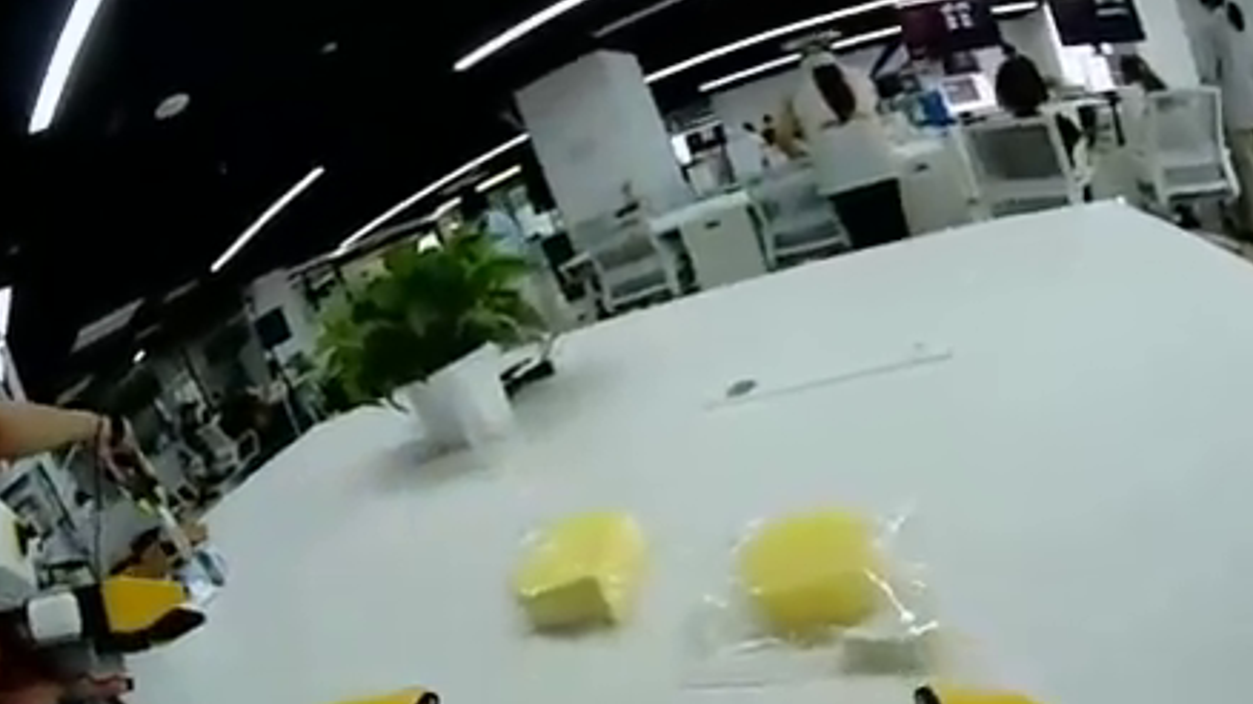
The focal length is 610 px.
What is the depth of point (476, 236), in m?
0.868
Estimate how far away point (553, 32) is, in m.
4.475
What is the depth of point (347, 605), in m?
0.570
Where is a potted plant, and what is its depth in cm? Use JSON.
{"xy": [439, 359], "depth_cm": 83.3}
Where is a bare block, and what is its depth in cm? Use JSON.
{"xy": [579, 573], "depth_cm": 40.4}
